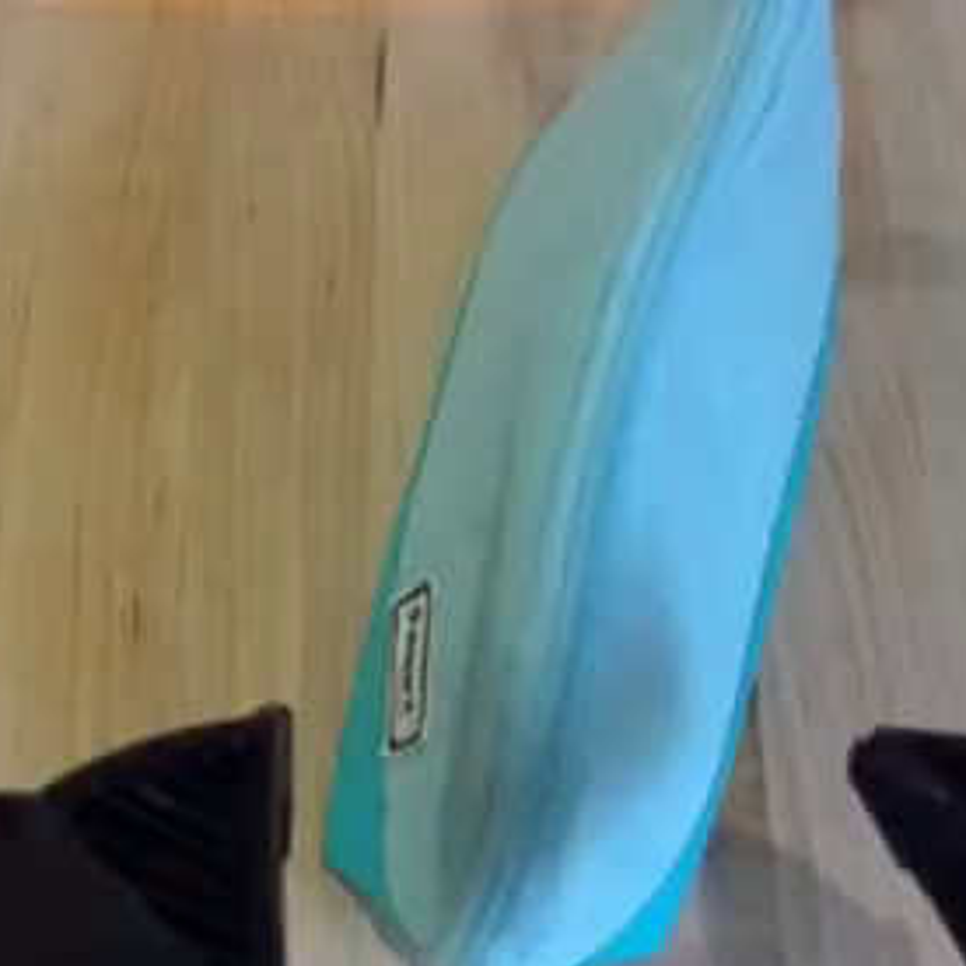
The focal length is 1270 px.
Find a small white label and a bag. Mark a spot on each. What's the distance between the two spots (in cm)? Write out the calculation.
Small white label: at (411, 610), depth: about 25.3 cm
Bag: at (589, 530), depth: about 20.0 cm
Difference in the image plane: about 2.6 cm
Depth difference = 25.3 - 20.0 = 5.3 cm
Straight-line distance = sqrt(difference in the image plane^2 + depth difference^2) = sqrt(2.6^2 + 5.3^2) = 5.9 cm
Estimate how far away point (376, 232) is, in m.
0.343
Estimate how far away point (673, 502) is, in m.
0.221
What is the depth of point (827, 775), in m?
0.285
